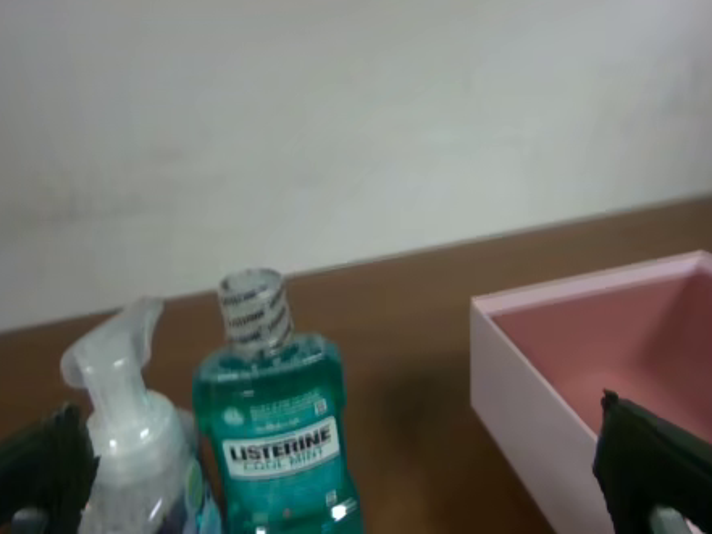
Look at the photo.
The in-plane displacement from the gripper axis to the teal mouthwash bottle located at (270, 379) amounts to 0.036m to the left and 0.094m down.
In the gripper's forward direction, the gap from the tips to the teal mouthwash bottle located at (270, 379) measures 0.123m.
